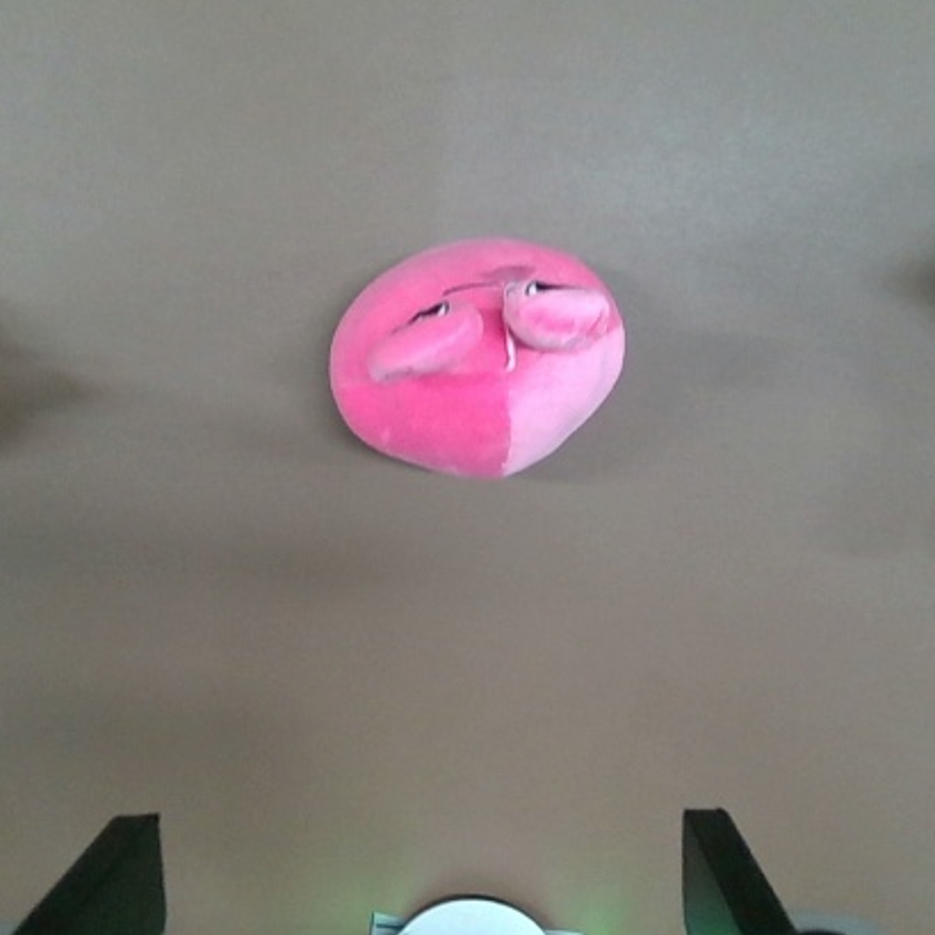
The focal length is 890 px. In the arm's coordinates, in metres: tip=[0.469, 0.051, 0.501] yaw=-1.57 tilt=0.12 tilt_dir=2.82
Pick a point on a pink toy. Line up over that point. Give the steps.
Pink toy: at (480, 352)
Going straight down, the gripper lands at: (481, 454)
Gap right in the image ≈ 0.001 m
Gap up in the image ≈ 0.064 m
Image right, in the arm's axes = (cos(yaw), sin(yaw)) = (cos(-1.57), sin(-1.57)) = (0.001, -1.000)
Image up, in the arm's axes = (-sin(yaw), cos(yaw)) = (1.000, 0.001)
Move = gap right × image right + gap up × image up = 0.001 × (0.001, -1.000) + 0.064 × (1.000, 0.001) = (0.064, -0.001) m
Target = tip + move = (0.469, 0.051) + (0.064, -0.001) = (0.533, 0.050) m
Distance to move = √(0.064² + (-0.001)²) = 0.064 m
Lined up already (within 0.02 m)? 0.064 ≥ 0.02, so no
